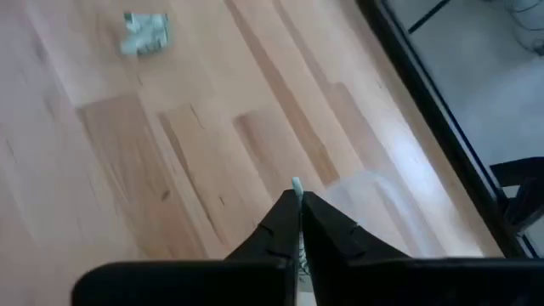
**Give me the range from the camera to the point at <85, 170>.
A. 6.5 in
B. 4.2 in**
A.

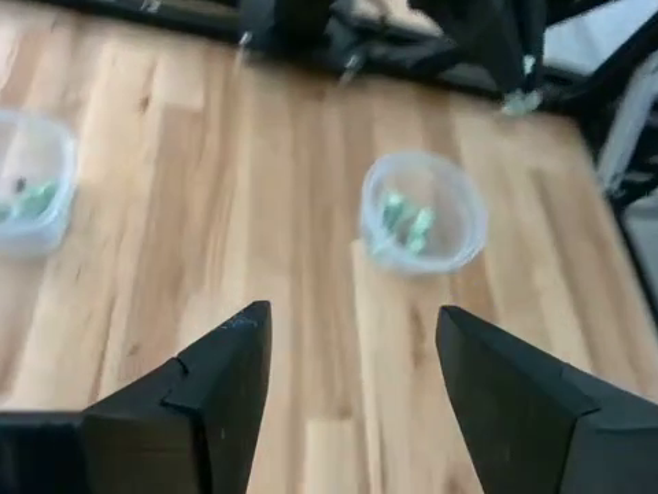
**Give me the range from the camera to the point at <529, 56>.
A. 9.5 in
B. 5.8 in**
A.

